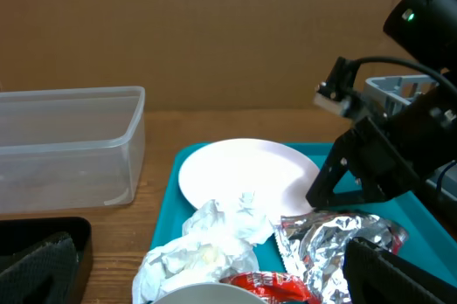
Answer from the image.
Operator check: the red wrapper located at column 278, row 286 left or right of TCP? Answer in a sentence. In the photo, the red wrapper located at column 278, row 286 is found to the right of the gripper.
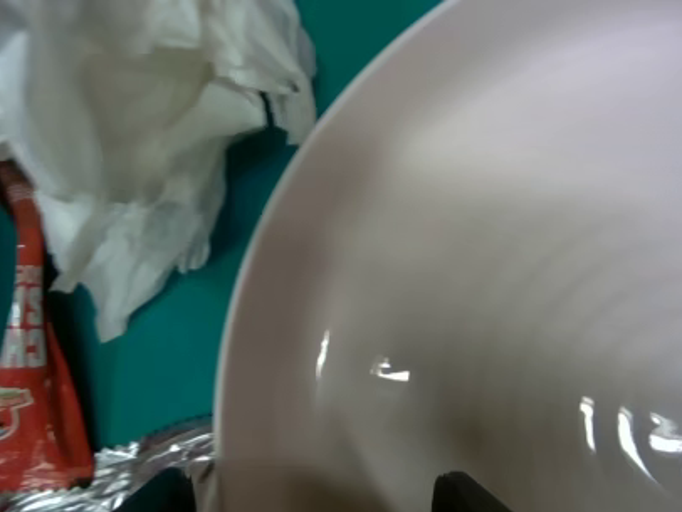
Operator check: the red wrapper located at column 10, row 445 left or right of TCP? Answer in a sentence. In the photo, the red wrapper located at column 10, row 445 is found to the left of the gripper.
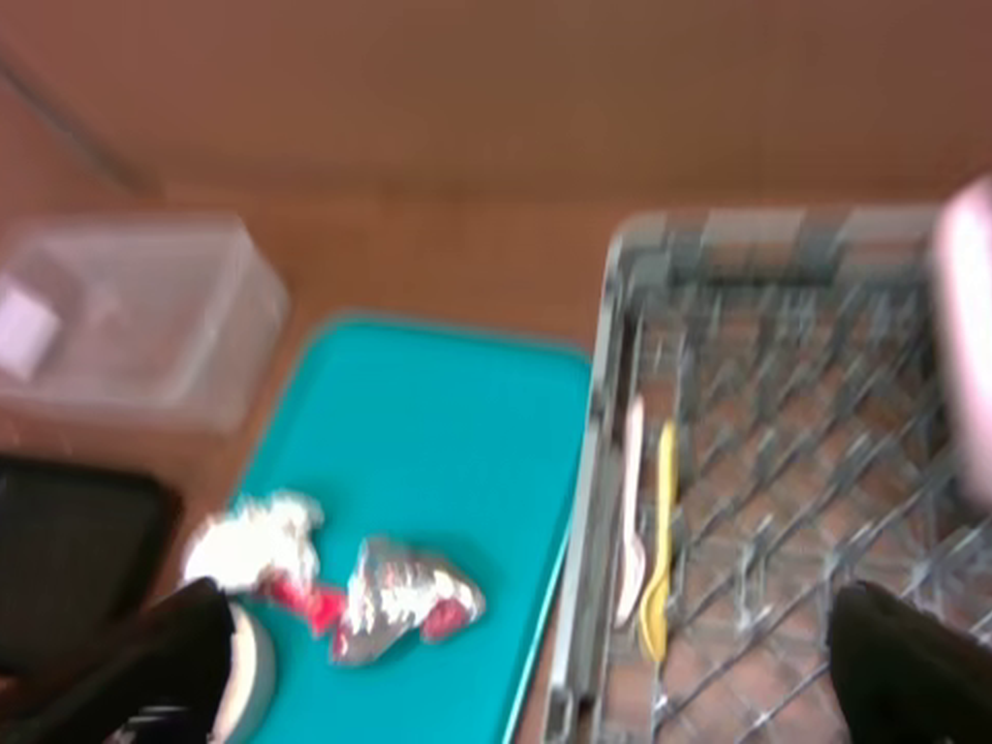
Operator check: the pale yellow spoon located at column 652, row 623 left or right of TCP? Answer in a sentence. In the photo, the pale yellow spoon located at column 652, row 623 is found to the right of the gripper.
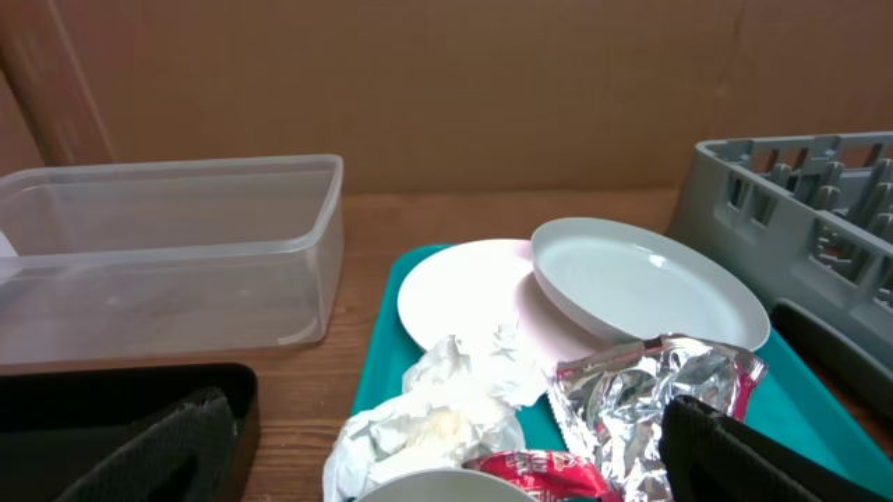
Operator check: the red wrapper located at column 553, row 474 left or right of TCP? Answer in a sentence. In the photo, the red wrapper located at column 553, row 474 is found to the right of the gripper.
